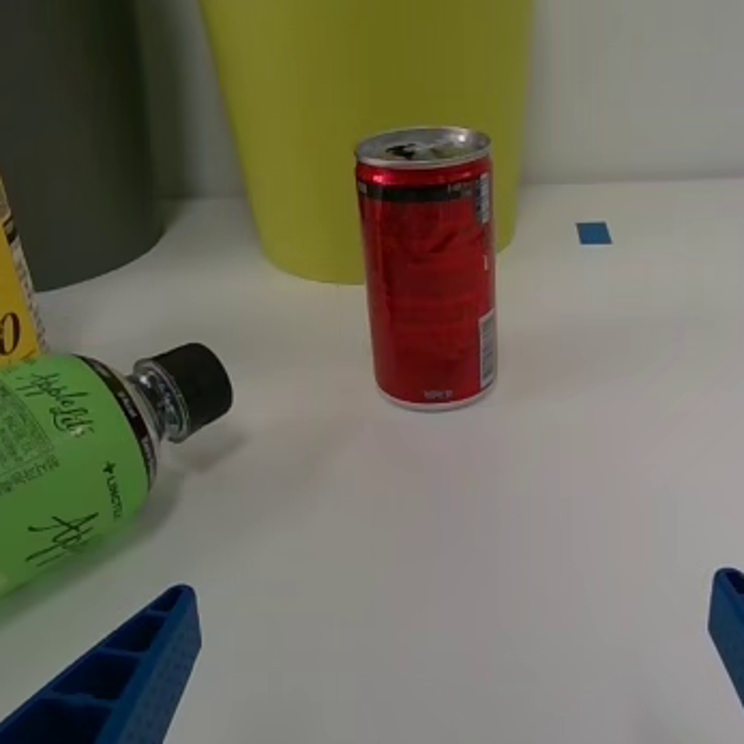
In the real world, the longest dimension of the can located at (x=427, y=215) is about 11.2 centimetres.
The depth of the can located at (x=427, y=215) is 30.1 centimetres.
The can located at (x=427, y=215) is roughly 4.9 centimetres across.
